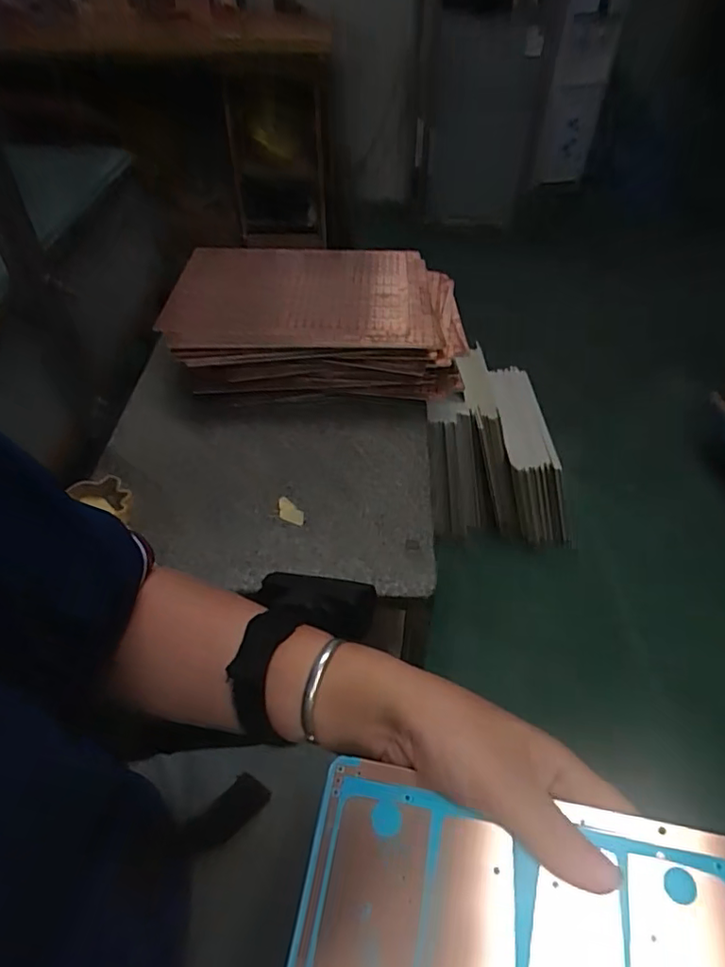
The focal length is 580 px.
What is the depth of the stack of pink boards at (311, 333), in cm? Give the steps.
Edges: (157, 317), (464, 327)
Real size ~ 44.2 cm
Size in the image = sqrt((464 - 157)**2 + (327 - 317)**2) = 307 px
Distance from the camera = focal length * real size / size in the image = 580 * 44.2 / 307 = 83.5 cm
